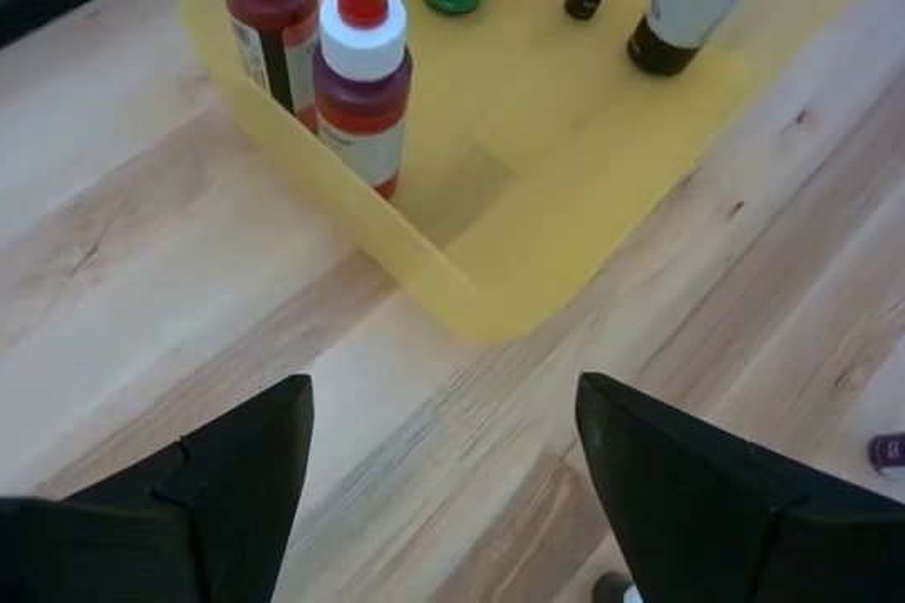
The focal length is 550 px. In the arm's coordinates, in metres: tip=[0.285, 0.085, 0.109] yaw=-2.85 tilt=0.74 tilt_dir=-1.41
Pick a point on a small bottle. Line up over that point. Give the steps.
Small bottle: at (364, 57)
Where the gripper would land: (391, 464)
Gap right in the image ≈ -0.018 m
Gap up in the image ≈ 0.107 m
Image right, in the arm's axes = (cos(yaw), sin(yaw)) = (cos(-2.85), sin(-2.85)) = (-0.958, -0.287)
Image up, in the arm's axes = (-sin(yaw), cos(yaw)) = (0.287, -0.958)
Move = gap right × image right + gap up × image up = -0.018 × (-0.958, -0.287) + 0.107 × (0.287, -0.958) = (0.048, -0.097) m
Goal = tip + move = (0.285, 0.085) + (0.048, -0.097) = (0.333, -0.012) m
Distance to move = √(0.048² + (-0.097)²) = 0.108 m
Already lined up (within 0.02 m)? 0.108 ≥ 0.02, so no
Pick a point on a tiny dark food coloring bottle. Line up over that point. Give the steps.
Tiny dark food coloring bottle: at (900, 451)
Where the gripper would land: (391, 464)
Gap right in the image ≈ 0.209 m
Gap up in the image ≈ 0.005 m
Image right, in the arm's axes = (cos(yaw), sin(yaw)) = (cos(-2.85), sin(-2.85)) = (-0.958, -0.287)
Image up, in the arm's axes = (-sin(yaw), cos(yaw)) = (0.287, -0.958)
Move = gap right × image right + gap up × image up = 0.209 × (-0.958, -0.287) + 0.005 × (0.287, -0.958) = (-0.199, -0.065) m
Goal = tip + move = (0.285, 0.085) + (-0.199, -0.065) = (0.086, 0.020) m
Distance to move = √((-0.199)² + (-0.065)²) = 0.209 m
Already lined up (within 0.02 m)? 0.209 ≥ 0.02, so no
